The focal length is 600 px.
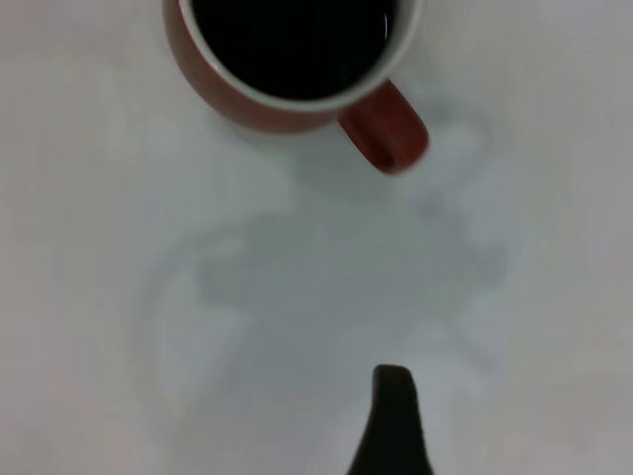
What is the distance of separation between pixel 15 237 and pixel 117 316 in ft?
0.195

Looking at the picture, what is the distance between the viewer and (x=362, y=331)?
32.3cm

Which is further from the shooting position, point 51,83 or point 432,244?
point 432,244

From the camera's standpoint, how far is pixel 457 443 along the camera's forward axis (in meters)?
0.346

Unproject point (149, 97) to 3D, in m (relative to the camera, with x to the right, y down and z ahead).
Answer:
(-0.075, -0.068, 0.283)

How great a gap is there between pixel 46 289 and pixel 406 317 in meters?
0.182

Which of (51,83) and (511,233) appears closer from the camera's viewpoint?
(51,83)

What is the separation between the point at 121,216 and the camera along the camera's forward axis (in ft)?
0.951

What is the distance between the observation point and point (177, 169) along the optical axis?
291 millimetres

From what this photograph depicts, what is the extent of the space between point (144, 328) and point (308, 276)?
0.086 meters

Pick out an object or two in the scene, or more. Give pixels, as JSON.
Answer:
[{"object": "cup", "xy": [223, 94]}]

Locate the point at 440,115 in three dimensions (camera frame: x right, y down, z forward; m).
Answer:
(0.067, -0.065, 0.310)

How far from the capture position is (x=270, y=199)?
302 mm

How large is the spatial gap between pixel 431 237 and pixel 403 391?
0.218 m

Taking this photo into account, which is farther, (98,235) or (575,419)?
(575,419)

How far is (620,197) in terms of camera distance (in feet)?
1.107

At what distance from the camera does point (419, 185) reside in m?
0.315

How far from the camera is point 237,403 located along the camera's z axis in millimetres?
318
